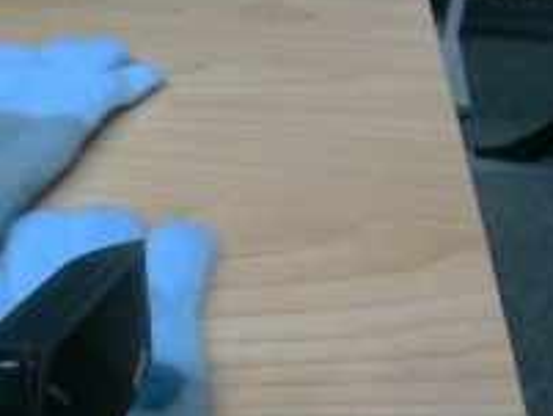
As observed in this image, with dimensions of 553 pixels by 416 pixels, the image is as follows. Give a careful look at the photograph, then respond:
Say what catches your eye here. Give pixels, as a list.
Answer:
- blue glove (158,376)

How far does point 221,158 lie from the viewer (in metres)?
0.215

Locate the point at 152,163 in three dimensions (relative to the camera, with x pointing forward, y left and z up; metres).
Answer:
(0.212, 0.042, 0.015)

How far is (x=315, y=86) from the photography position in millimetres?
256

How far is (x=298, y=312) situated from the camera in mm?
159

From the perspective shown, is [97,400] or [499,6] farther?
[499,6]

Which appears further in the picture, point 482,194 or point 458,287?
point 482,194

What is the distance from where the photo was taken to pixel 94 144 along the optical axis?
220mm

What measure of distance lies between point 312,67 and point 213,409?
0.175 meters

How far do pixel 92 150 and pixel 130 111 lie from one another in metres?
0.028

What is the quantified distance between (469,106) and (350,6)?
1.130m

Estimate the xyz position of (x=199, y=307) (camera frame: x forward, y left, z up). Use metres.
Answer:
(0.162, 0.021, -0.027)

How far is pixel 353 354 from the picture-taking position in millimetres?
149

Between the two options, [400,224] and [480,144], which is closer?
[400,224]

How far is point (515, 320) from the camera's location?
92.5 cm

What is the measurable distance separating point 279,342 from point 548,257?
39.90 inches

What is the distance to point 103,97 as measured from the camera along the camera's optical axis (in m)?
0.225

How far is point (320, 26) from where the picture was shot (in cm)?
30.4
